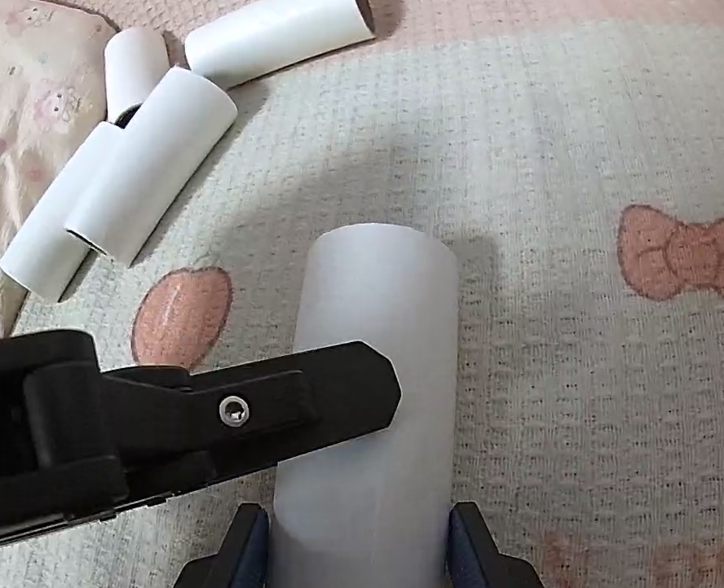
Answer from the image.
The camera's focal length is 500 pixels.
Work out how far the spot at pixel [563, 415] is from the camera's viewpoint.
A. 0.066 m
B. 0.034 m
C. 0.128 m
C
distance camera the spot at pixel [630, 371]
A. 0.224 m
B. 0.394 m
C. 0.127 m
C
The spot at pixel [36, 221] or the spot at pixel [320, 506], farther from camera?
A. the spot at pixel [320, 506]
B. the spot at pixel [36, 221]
B
